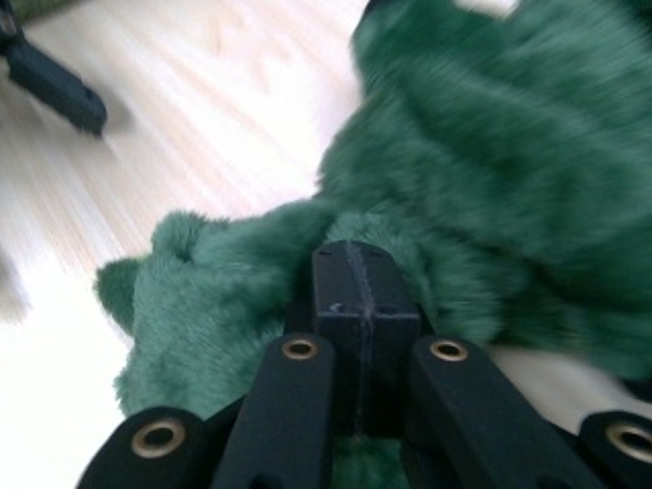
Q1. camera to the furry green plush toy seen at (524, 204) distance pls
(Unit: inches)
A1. 4.3 inches.

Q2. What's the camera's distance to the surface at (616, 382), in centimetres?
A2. 13.4 centimetres.

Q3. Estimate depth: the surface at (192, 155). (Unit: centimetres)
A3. 18.6 centimetres.

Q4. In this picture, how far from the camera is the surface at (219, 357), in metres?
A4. 0.086 metres.

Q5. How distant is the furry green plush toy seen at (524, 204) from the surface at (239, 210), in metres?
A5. 0.102 metres.

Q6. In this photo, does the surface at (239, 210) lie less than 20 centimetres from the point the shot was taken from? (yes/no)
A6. Yes.

